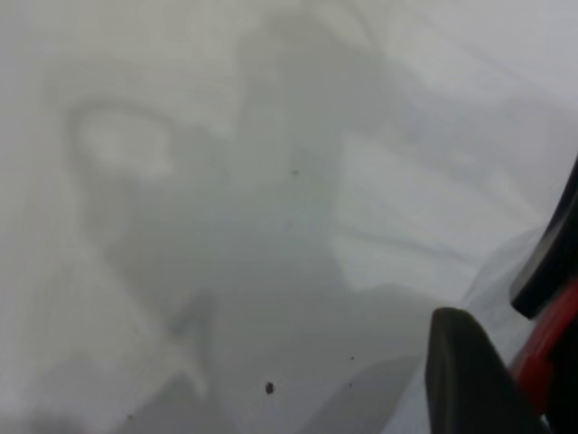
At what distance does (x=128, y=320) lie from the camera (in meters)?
0.22

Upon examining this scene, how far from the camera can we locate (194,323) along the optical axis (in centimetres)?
23.8

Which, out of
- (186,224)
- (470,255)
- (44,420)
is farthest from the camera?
(470,255)

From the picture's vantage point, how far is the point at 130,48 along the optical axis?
0.27m

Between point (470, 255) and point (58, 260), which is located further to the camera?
point (470, 255)

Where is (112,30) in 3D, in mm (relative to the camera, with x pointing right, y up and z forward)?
(-89, 94, 271)

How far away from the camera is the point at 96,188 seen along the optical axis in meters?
0.24

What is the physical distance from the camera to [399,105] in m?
0.37

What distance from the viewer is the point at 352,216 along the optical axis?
0.31 m

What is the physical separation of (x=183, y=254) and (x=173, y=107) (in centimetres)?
7.7

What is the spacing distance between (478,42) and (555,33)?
0.13 m

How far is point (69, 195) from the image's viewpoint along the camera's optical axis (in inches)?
9.07

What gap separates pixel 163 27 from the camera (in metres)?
0.29

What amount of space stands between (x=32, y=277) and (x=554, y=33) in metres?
0.50

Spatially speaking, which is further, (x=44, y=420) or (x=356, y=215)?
(x=356, y=215)

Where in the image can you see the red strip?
(542, 348)

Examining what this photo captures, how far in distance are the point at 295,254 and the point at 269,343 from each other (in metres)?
0.05

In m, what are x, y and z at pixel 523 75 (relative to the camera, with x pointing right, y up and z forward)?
(0.190, 0.123, 0.464)
